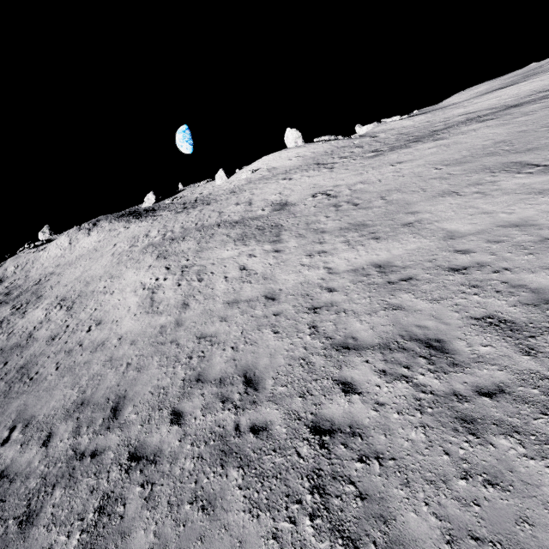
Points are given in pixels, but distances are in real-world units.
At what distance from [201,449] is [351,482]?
3.03m

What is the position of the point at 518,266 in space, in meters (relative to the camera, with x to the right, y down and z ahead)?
(6.07, -0.20, 6.83)

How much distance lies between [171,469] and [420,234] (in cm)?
1032

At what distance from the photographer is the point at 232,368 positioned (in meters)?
7.46

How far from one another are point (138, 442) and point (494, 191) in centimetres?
1445

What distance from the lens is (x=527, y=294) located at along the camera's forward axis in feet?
19.5

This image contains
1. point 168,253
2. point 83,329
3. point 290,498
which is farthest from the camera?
point 168,253

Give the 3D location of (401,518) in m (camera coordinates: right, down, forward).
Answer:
(1.59, 3.04, 3.42)

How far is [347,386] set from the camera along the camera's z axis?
18.3 feet

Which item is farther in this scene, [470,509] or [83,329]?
[83,329]

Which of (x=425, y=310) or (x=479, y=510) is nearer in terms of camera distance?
(x=479, y=510)

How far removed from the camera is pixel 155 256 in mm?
22641

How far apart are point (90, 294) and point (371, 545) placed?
22.2 m

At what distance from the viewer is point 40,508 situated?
554cm

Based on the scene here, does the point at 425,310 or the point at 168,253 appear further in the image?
the point at 168,253

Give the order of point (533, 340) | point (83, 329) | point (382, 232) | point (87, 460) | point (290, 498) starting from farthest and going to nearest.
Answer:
point (83, 329) > point (382, 232) > point (87, 460) > point (533, 340) > point (290, 498)

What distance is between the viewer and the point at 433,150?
18812mm

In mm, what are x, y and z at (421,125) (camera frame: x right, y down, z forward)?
(16597, -16791, 30969)

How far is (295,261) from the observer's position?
12.4 metres

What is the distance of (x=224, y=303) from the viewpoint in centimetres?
1150

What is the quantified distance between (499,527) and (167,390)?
7135 millimetres

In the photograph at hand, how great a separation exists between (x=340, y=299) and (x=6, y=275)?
48.4 m

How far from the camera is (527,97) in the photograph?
2244cm
